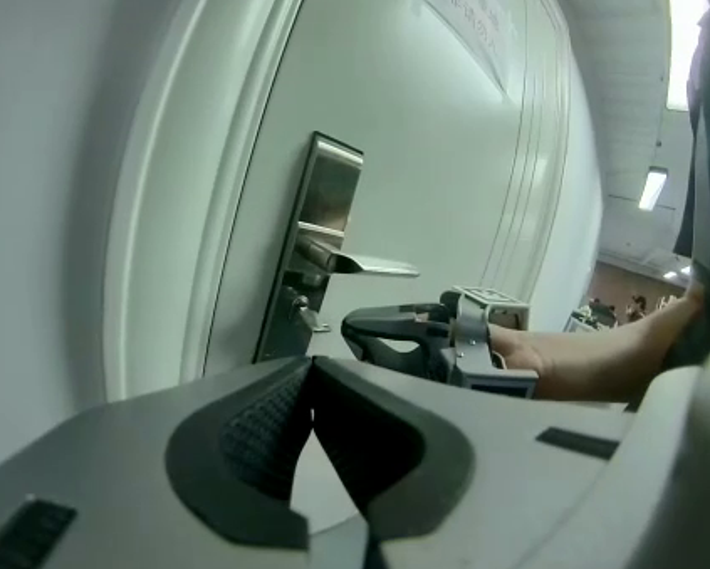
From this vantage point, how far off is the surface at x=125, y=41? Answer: approx. 91mm
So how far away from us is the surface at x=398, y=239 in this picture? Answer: approx. 378mm
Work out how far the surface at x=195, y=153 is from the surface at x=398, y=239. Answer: approx. 293mm
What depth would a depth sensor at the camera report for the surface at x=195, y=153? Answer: approx. 166mm
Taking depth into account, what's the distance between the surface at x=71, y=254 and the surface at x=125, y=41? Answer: approx. 194mm
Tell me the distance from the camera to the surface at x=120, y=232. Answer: approx. 147mm
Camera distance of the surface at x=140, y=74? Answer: approx. 109mm
